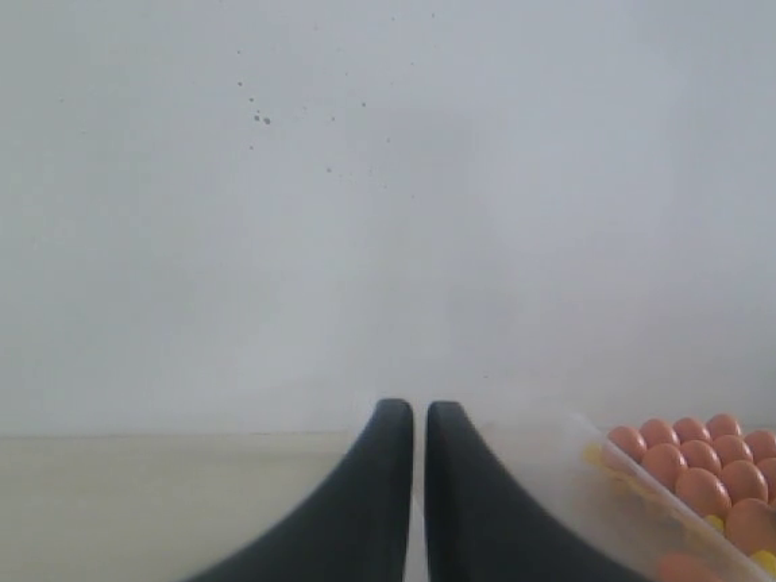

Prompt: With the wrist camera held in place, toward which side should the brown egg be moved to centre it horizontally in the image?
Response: left

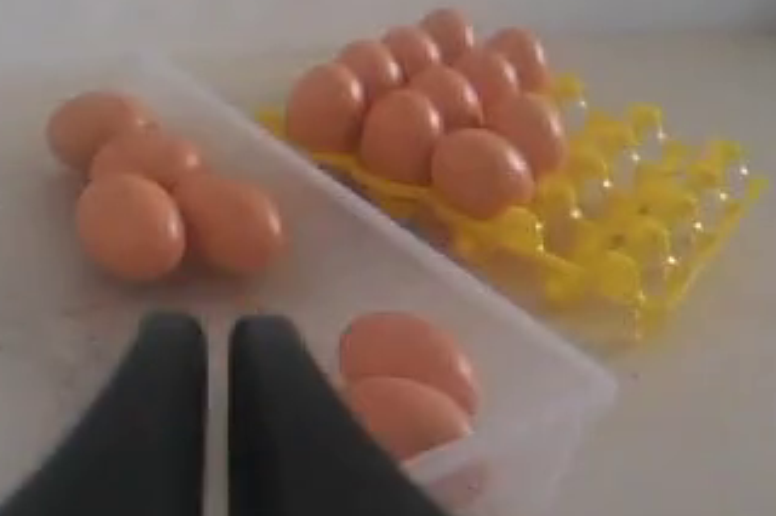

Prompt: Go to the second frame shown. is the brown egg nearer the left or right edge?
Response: left

